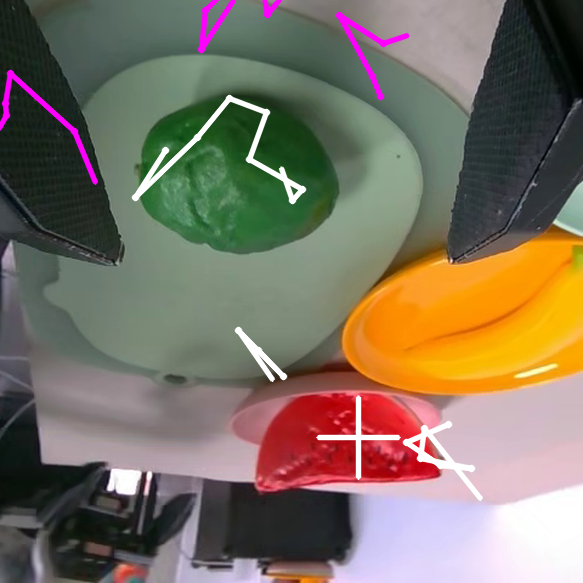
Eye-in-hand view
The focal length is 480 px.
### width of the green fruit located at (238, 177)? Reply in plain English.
The real width of the green fruit located at (238, 177) is roughly 2.6 inches.

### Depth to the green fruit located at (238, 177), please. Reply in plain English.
From the lens, the green fruit located at (238, 177) is about 6.1 inches away.

